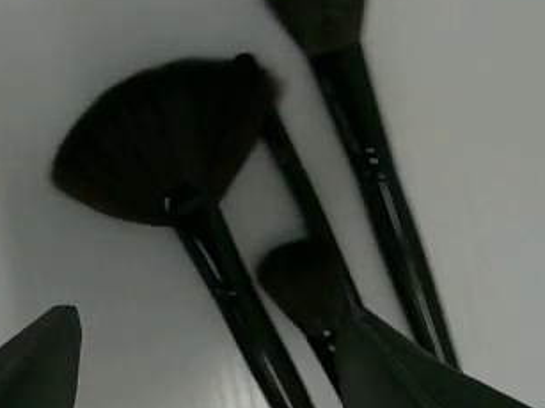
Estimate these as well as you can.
### Would point (469, 320) be more than 400 mm from the camera in this shot?
No.

### Would point (334, 181) be more than 100 mm from the camera in this shot?
Yes.

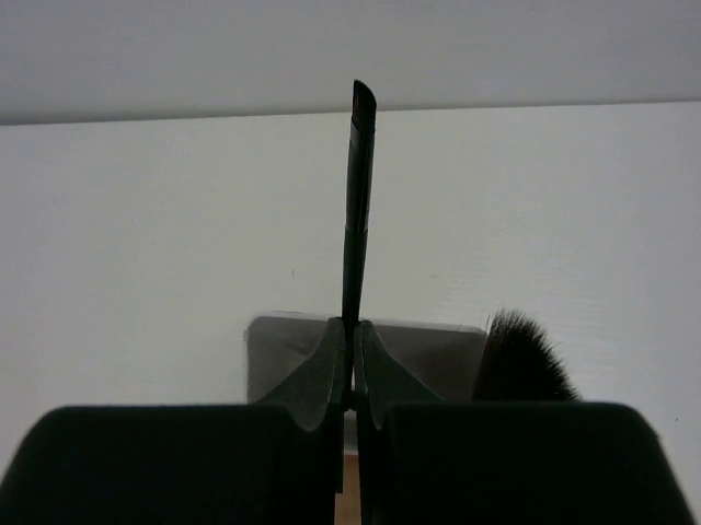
### Would point (26, 148) be more than 160 mm from the camera in this shot?
Yes.

### Would point (144, 188) be more than 700 mm from the camera in this shot?
No.

